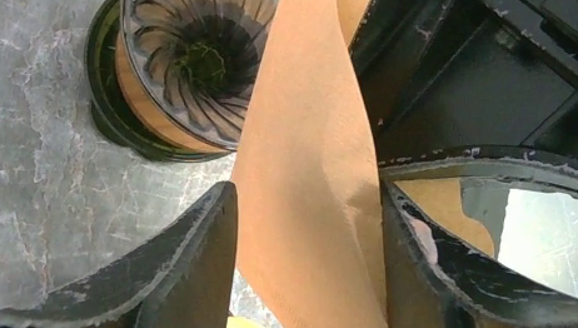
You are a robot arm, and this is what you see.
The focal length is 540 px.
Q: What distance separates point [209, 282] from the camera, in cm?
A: Its depth is about 10.9cm.
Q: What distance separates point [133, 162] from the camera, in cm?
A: Its depth is about 35.7cm.
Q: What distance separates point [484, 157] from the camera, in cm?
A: Its depth is about 12.1cm.
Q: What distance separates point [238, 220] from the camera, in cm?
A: Its depth is about 15.6cm.
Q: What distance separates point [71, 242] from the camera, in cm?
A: Its depth is about 34.0cm.
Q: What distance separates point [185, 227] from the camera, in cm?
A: Its depth is about 11.0cm.
